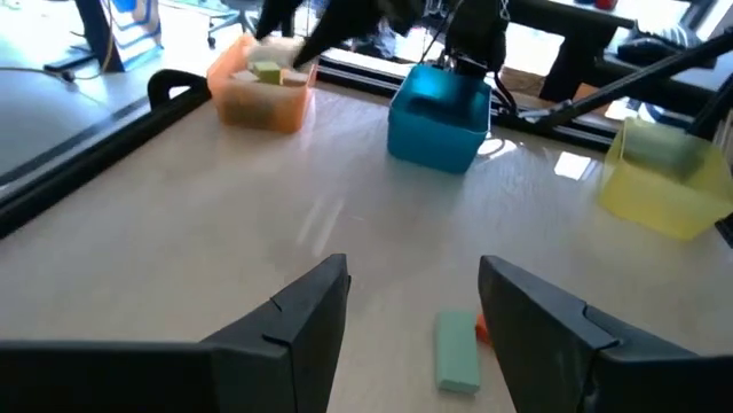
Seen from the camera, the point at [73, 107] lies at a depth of 2.050 m.
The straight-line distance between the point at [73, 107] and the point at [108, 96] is 0.195 m.
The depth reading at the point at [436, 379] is 0.273 m.
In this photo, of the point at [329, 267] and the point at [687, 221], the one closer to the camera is the point at [329, 267].
